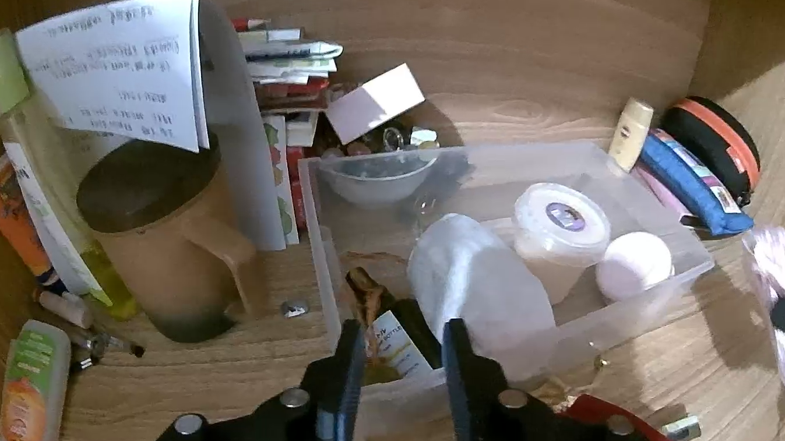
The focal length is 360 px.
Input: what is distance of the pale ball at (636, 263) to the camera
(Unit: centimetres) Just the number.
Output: 21
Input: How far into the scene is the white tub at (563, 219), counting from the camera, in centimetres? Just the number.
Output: 21
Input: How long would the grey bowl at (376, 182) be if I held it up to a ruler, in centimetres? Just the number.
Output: 8
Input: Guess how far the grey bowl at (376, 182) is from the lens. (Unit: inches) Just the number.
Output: 10
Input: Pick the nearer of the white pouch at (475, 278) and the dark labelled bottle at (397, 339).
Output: white pouch
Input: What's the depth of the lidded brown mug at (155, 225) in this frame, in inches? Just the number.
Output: 5
